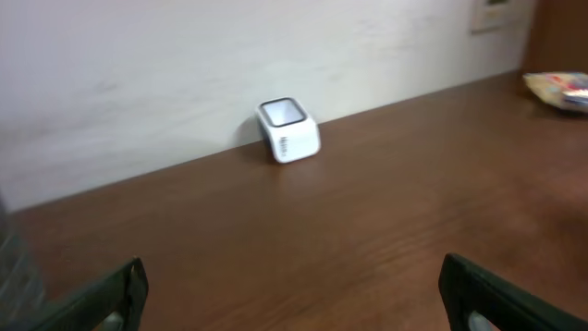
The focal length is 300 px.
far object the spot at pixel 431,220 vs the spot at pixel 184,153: The spot at pixel 184,153
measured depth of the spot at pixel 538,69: 88.0 cm
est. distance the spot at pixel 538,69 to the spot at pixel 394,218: 84.9 cm
